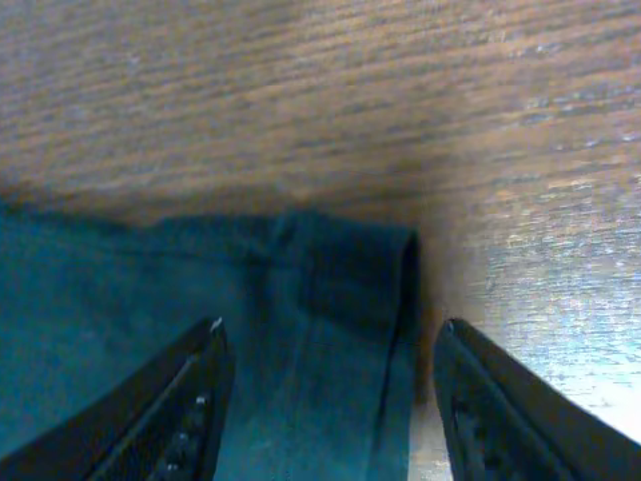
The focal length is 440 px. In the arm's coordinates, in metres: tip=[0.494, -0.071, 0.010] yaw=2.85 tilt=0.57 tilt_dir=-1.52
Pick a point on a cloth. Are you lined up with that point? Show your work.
Cloth: at (55, 295)
Where the gripper would land: (334, 393)
Error right in the image ~ -0.082 m
Error up in the image ~ 0.020 m
Image right, in the arm's axes = (cos(yaw), sin(yaw)) = (cos(2.85), sin(2.85)) = (-0.958, 0.287)
Image up, in the arm's axes = (-sin(yaw), cos(yaw)) = (-0.287, -0.958)
Move = error right * image right + error up * image up = -0.082 * (-0.958, 0.287) + 0.020 * (-0.287, -0.958) = (0.073, -0.043) m
Target = tip + move = (0.494, -0.071) + (0.073, -0.043) = (0.567, -0.114) m
Distance to move = sqrt(0.073**2 + (-0.043)**2) = 0.085 m
Lined up (within 0.02 m)? 0.085 >= 0.02, so no
